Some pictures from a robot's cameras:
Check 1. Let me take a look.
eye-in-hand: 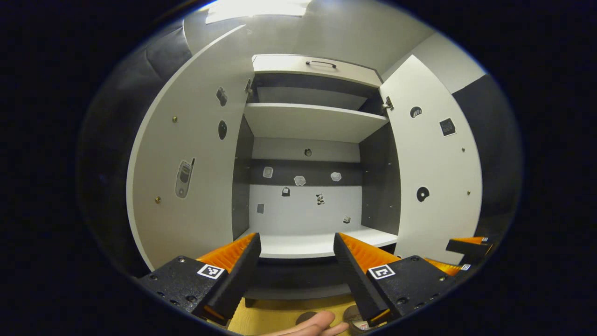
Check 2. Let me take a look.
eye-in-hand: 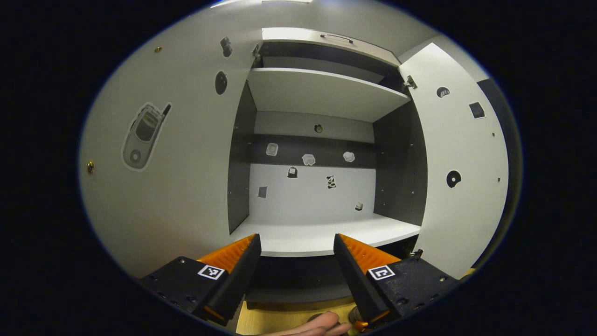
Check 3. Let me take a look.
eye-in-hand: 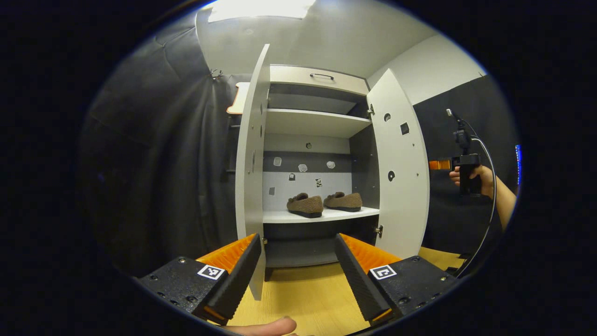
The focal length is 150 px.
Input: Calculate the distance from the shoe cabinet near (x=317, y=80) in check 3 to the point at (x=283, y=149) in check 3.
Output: 43.0cm
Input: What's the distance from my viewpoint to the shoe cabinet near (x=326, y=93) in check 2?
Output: 37.9cm
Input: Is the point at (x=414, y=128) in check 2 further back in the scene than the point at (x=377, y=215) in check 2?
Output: no
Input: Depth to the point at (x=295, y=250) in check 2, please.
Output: 24.2cm
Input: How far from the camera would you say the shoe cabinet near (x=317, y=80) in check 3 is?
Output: 55.4cm
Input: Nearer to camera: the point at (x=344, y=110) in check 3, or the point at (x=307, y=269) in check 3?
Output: the point at (x=307, y=269) in check 3
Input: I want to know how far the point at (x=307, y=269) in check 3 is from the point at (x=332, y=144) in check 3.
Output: 73.2cm
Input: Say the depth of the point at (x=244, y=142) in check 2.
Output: 38.3cm
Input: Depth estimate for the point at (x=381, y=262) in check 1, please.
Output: 7.7cm
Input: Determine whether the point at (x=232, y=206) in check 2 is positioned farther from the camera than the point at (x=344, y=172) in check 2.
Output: no
